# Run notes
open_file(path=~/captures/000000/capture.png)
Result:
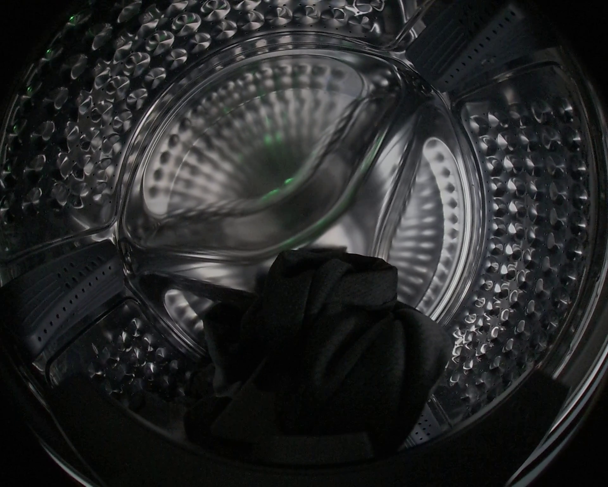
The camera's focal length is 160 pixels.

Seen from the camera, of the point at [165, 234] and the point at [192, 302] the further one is the point at [192, 302].
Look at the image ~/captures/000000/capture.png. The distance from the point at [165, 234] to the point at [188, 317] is twelve centimetres.
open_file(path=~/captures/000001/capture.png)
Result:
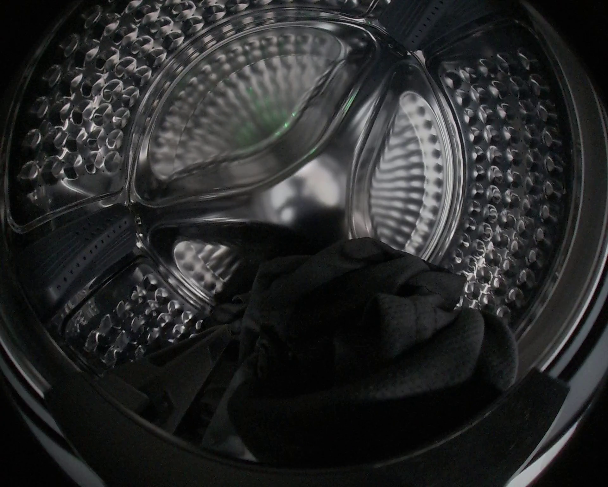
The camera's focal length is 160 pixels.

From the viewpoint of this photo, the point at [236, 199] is sixteen centimetres away.
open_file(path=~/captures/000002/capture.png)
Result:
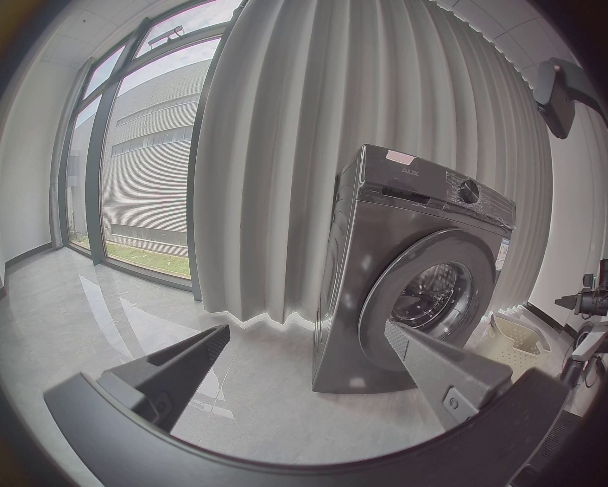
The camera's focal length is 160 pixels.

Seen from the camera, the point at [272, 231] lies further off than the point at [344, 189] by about twenty-seven centimetres.
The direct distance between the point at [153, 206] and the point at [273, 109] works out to one hundred thirteen centimetres.
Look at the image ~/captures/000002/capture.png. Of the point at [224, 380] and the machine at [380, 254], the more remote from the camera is the point at [224, 380].
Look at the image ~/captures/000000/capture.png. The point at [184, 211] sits fifteen centimetres from the camera.
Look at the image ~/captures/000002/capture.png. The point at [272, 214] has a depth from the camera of seventy-four centimetres.
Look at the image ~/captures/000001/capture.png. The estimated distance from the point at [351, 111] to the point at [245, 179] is thirteen centimetres.
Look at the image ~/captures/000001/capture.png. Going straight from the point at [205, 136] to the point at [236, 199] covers nine centimetres.
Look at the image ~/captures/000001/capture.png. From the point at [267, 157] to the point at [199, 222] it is eleven centimetres.
